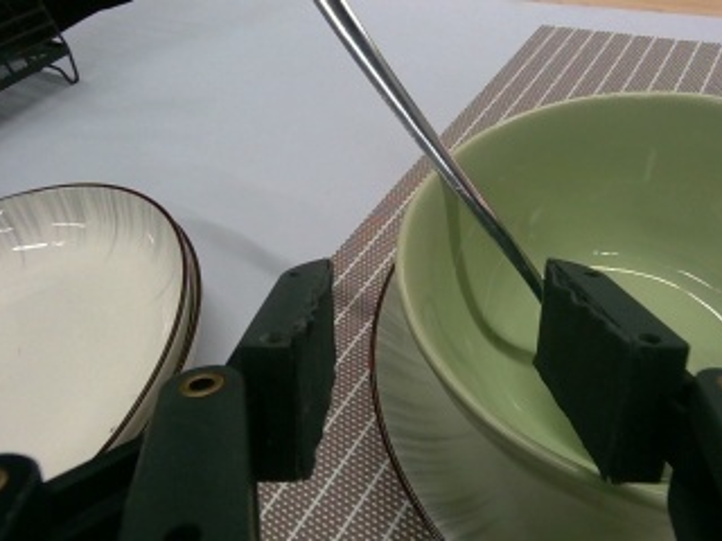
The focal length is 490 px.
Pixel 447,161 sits 14 cm from the camera.
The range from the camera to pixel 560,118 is 15 cm.
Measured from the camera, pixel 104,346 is 21 cm away.
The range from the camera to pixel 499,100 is 29 cm.
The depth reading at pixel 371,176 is 26 cm.
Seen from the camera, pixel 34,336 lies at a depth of 22 cm.
